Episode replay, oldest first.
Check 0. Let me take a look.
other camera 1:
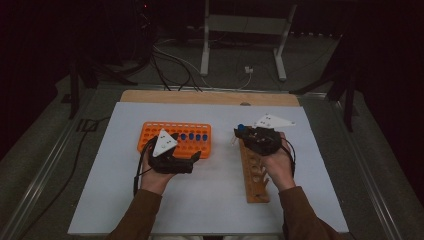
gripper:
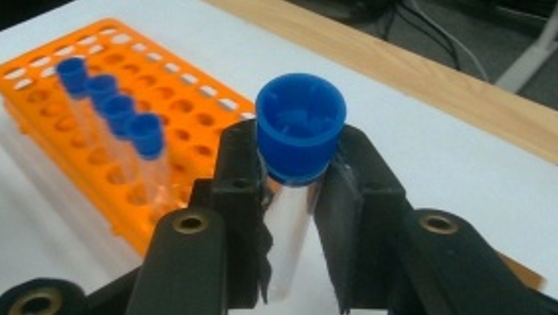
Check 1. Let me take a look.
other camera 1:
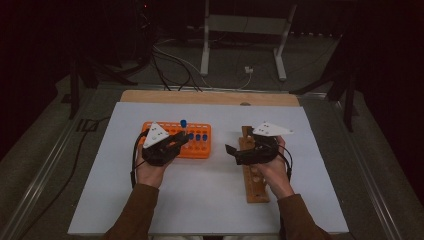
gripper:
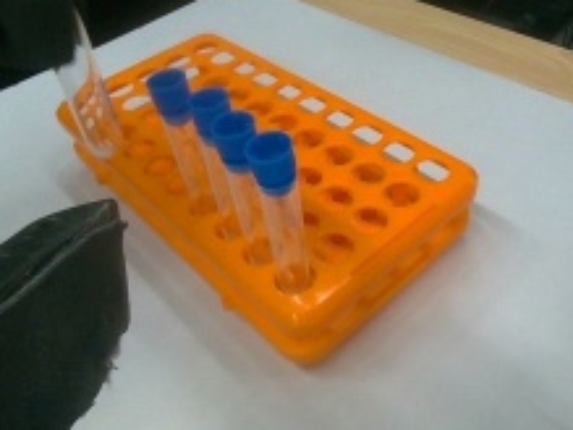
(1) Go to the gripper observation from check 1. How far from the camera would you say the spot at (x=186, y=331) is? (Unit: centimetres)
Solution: 29.1 cm
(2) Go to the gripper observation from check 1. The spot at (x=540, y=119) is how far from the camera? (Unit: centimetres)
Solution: 36.3 cm
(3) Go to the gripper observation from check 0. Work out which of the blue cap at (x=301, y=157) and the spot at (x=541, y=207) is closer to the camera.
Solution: The blue cap at (x=301, y=157)
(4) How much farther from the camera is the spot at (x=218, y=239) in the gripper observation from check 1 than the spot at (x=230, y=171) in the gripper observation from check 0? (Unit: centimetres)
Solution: 18.3 cm
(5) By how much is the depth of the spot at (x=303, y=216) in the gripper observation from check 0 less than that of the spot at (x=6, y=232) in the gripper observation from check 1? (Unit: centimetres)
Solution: 26.9 cm
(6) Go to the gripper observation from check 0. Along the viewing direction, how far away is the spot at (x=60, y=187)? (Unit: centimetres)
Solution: 31.2 cm
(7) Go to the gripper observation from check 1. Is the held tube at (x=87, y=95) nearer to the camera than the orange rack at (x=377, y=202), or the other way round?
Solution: The held tube
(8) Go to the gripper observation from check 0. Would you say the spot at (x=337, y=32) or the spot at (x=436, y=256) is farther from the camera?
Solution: The spot at (x=337, y=32)
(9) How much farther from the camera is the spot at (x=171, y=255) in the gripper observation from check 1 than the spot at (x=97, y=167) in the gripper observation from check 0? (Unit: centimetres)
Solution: 6.5 cm
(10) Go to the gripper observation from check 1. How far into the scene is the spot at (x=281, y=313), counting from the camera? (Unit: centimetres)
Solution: 23.3 cm
